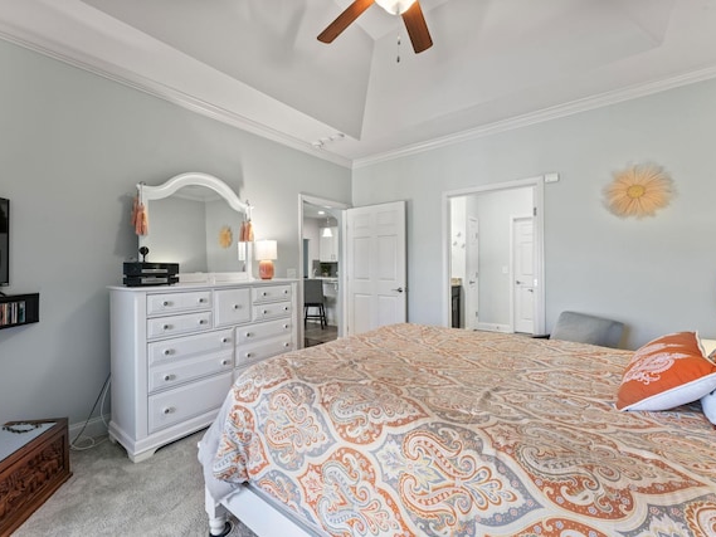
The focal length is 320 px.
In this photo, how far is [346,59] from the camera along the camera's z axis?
2.99 m

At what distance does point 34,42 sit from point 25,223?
116 centimetres

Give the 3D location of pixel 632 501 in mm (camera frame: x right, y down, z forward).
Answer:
(578, 492, 701)

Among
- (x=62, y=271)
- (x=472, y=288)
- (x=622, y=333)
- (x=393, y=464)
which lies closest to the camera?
(x=393, y=464)

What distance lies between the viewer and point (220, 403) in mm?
2455

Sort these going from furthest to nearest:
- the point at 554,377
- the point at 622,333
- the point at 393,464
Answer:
the point at 622,333
the point at 554,377
the point at 393,464

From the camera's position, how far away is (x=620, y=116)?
287 centimetres

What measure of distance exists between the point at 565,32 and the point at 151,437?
13.4ft

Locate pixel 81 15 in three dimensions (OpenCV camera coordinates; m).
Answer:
(-1.63, -1.49, 1.83)

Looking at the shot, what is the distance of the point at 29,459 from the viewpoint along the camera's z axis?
1.58m

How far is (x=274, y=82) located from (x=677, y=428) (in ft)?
10.3

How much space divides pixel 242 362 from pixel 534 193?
3.19 meters

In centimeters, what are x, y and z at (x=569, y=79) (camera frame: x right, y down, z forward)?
(168, -150, 262)

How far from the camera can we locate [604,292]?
296cm

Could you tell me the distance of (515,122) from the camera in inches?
131

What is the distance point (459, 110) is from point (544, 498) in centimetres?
308

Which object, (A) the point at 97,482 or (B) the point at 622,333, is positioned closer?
(A) the point at 97,482

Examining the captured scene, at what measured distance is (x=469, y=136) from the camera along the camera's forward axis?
362 cm

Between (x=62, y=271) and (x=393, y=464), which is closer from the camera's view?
(x=393, y=464)

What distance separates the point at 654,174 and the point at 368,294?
119 inches

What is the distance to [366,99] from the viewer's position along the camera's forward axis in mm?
3409

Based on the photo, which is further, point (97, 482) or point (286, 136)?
point (286, 136)

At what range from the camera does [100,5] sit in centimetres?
178
